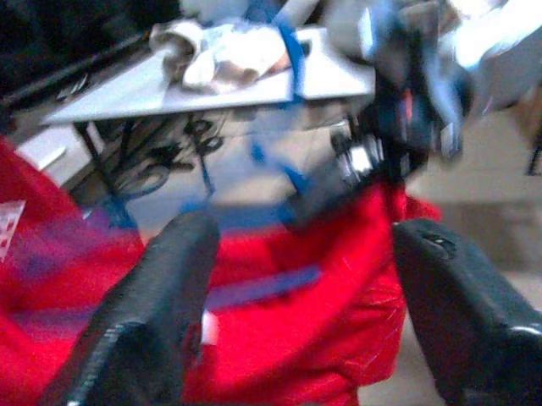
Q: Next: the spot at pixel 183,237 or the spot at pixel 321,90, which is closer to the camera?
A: spot at pixel 183,237
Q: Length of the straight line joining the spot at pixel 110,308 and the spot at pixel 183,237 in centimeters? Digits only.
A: 2.4
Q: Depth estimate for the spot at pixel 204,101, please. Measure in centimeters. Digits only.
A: 81.8
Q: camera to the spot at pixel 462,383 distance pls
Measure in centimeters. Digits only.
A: 6.7
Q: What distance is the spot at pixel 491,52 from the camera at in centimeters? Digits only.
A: 22.0
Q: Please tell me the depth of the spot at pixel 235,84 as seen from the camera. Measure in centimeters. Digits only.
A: 83.4
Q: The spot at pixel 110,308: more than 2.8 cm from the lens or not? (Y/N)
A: Y
